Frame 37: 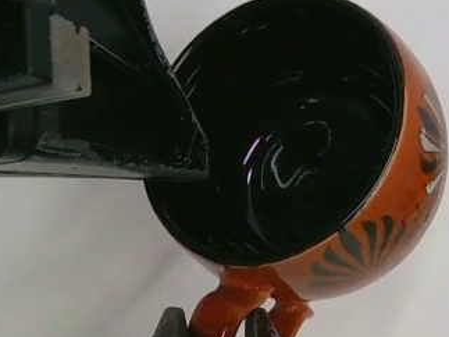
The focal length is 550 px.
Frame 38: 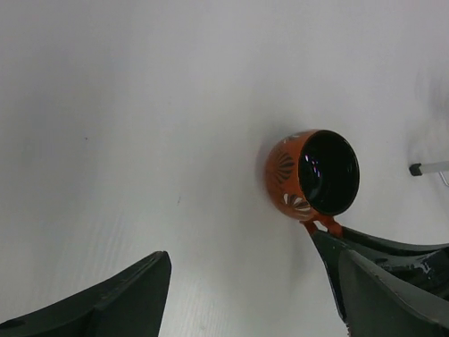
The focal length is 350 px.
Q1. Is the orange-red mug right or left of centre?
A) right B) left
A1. A

